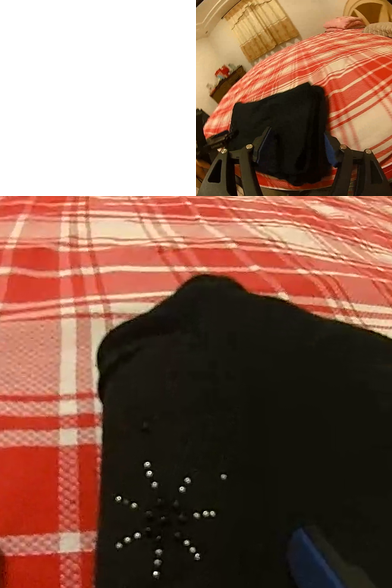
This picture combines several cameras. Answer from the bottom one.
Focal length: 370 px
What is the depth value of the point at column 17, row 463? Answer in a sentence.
Measured from the camera, the point at column 17, row 463 is 10.9 cm away.

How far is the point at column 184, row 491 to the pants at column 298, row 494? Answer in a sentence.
The distance of the point at column 184, row 491 from the pants at column 298, row 494 is about 3.9 cm.

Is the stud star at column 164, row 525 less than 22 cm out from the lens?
Yes.

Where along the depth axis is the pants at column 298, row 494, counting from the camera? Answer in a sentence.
The depth of the pants at column 298, row 494 is 11.5 cm.

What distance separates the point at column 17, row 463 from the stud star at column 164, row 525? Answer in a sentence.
Going straight from the point at column 17, row 463 to the stud star at column 164, row 525 covers 5.3 cm.

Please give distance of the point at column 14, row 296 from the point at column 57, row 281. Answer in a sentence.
The vector from the point at column 14, row 296 to the point at column 57, row 281 has a length of 2.6 cm.

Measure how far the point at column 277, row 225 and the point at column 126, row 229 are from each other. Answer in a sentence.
The direct distance between the point at column 277, row 225 and the point at column 126, row 229 works out to 15.2 cm.

